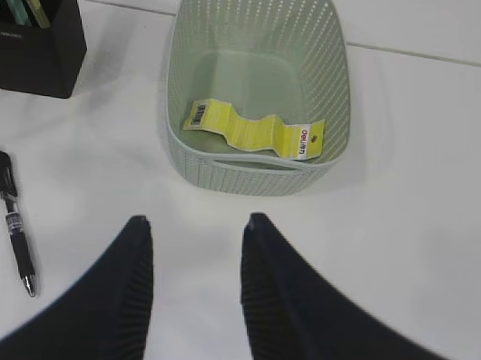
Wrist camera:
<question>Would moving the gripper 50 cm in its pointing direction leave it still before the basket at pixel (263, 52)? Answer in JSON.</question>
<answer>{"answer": false}</answer>
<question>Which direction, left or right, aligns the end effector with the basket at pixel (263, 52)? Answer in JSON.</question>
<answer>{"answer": "right"}</answer>
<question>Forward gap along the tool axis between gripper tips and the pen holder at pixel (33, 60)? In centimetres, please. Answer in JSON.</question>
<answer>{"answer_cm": 30.8}</answer>
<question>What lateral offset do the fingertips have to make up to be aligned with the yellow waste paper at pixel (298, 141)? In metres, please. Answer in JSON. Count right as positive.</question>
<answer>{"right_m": 0.106}</answer>
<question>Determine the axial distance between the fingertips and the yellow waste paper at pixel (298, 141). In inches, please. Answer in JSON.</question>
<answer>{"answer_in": 11.5}</answer>
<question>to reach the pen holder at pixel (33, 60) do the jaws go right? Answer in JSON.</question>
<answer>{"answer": false}</answer>
